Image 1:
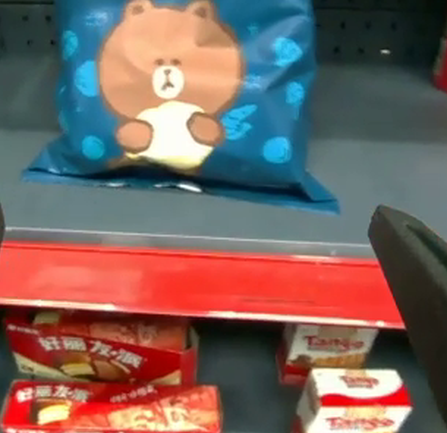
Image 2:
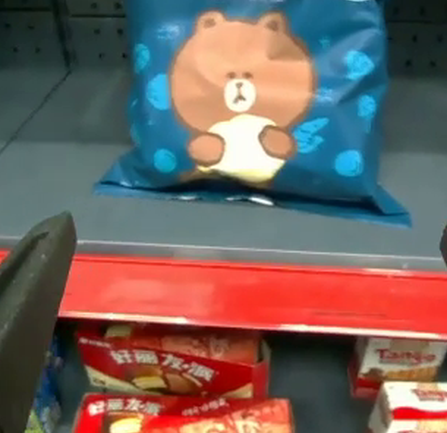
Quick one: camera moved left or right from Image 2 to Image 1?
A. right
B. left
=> A
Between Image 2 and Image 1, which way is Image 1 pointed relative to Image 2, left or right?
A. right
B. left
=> A
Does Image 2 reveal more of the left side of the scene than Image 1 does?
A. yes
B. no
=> A
